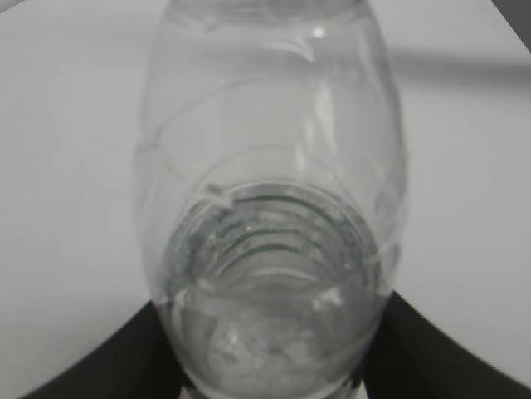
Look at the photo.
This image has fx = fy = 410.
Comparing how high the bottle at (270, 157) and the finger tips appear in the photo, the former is higher.
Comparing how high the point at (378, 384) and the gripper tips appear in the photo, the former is lower.
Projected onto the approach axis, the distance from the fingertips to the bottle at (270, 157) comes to 0.161 m.
